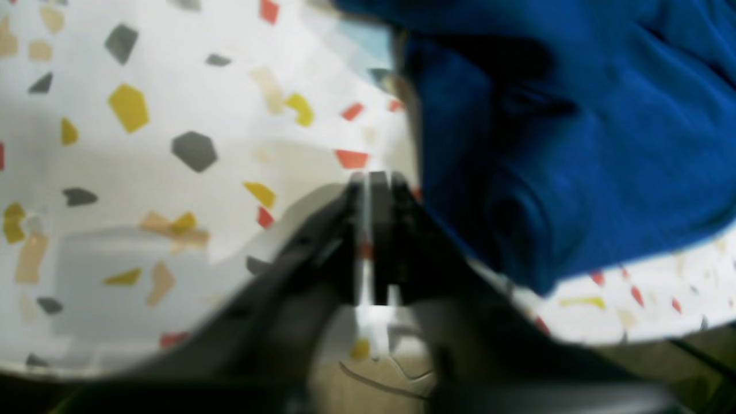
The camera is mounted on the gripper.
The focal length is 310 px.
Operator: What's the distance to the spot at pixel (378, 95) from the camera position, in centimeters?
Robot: It's about 12.5 cm away.
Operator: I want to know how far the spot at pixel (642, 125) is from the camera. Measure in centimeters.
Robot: I'd estimate 15.1 cm.
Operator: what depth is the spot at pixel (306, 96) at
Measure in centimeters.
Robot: The depth is 11.9 cm.
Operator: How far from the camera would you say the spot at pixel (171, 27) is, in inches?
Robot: Looks like 4.1 in.
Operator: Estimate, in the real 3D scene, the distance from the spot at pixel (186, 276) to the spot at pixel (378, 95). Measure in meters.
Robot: Somewhere around 0.101 m.
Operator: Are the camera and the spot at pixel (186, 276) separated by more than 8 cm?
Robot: yes
